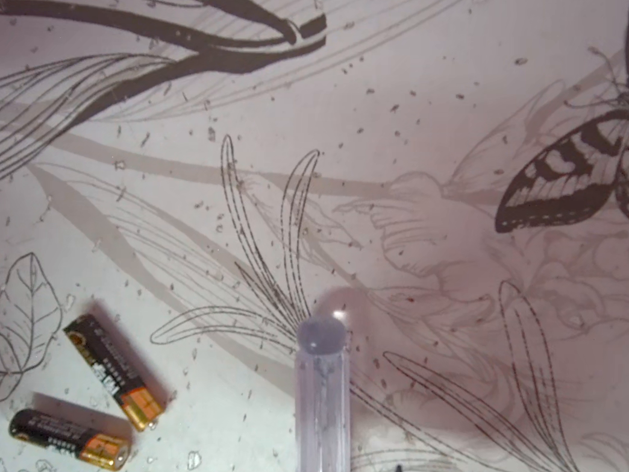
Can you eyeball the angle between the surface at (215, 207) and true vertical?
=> Approximately 90 deg
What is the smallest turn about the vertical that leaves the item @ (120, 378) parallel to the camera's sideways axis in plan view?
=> Approximately 49 deg
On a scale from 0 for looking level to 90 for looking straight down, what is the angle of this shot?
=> Approximately 79 deg
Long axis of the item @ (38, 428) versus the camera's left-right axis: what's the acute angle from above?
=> Approximately 13 deg
